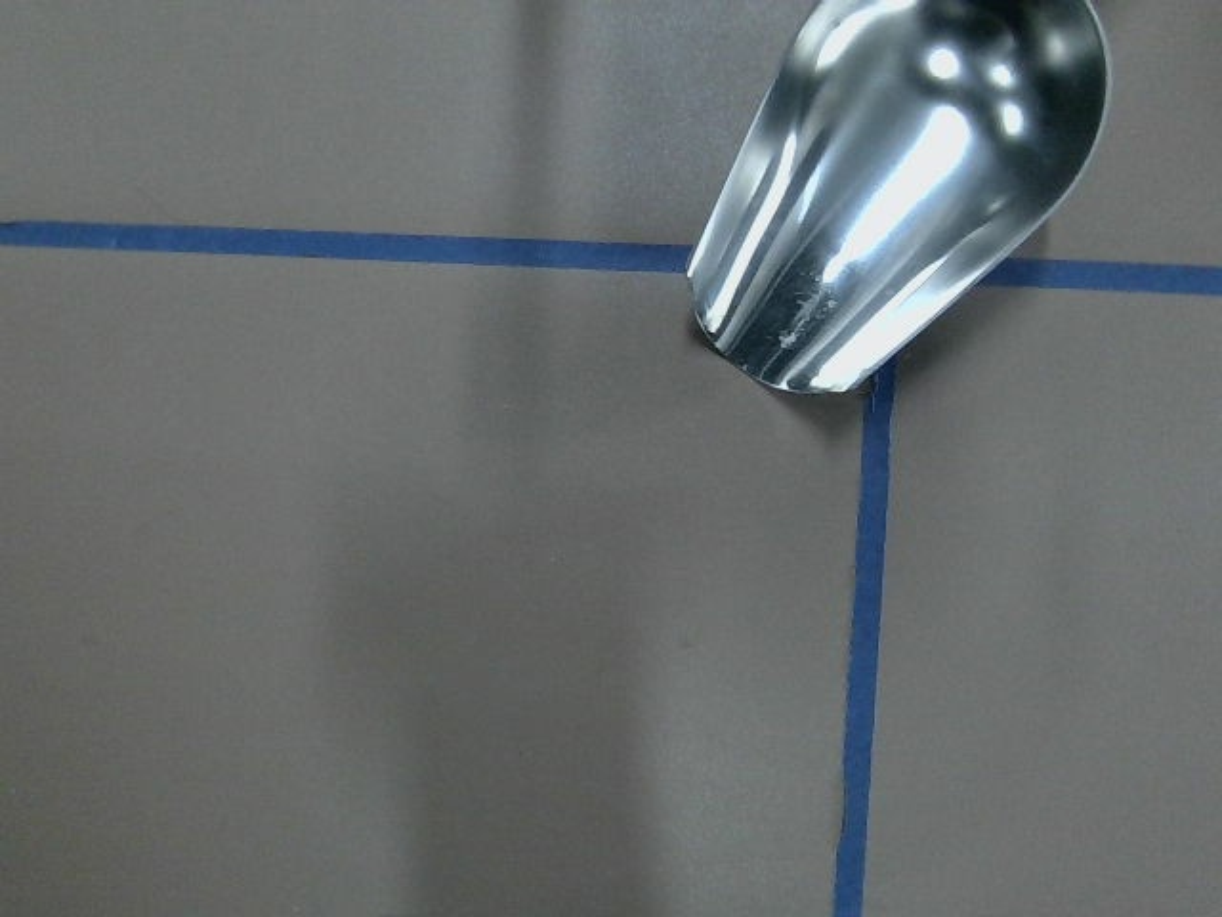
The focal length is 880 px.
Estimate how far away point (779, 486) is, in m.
0.315
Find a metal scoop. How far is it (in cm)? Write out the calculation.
Position in the image: (923, 132)
Edge pixels: (760, 109), (1023, 240)
Size in the image = sqrt((1023 - 760)^2 + (240 - 109)^2) = 294 px
Physical size: about 9.4 cm
Distance = focal length * physical size / size in the image = 880 * 9.4 / 294 = 28.1 cm
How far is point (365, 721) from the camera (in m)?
0.329
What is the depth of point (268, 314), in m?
0.331
